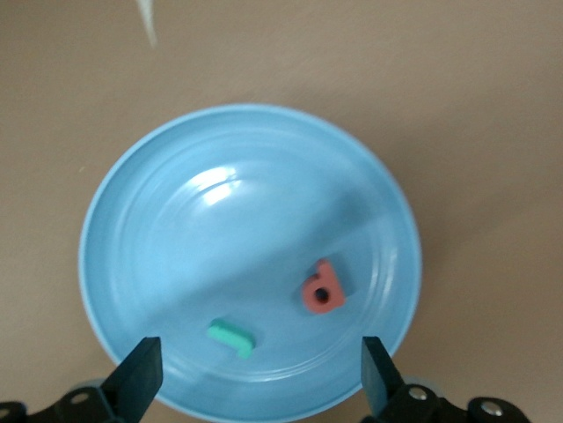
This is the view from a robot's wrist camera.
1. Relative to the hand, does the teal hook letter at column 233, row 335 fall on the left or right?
Relative to the end effector, the teal hook letter at column 233, row 335 falls on the left.
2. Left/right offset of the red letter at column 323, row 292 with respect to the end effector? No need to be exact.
Lining my fingers up with the red letter at column 323, row 292 takes a sideways move of 0.04 meters right.
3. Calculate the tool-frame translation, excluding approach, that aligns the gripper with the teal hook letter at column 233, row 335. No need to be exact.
The sideways and vertical offset from the gripper's axis to the teal hook letter at column 233, row 335 is 0.02 meters left and 0.02 meters down.
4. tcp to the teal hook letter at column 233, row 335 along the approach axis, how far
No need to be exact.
The forward offset of the teal hook letter at column 233, row 335 from the gripper's fingertips along the approach axis is 0.06 meters.
